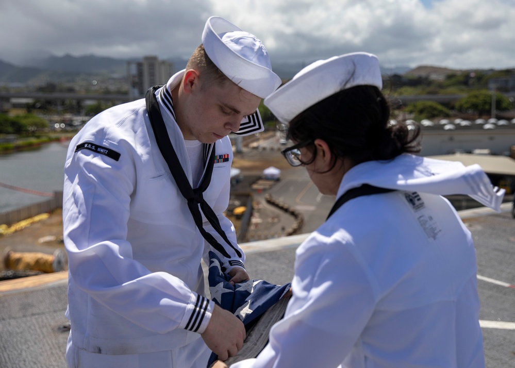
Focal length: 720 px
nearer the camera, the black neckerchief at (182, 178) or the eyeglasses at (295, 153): eyeglasses
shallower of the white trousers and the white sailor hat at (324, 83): white sailor hat
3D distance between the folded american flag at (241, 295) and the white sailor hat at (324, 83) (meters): 0.73
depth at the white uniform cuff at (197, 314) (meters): 1.79
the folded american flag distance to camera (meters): 2.01
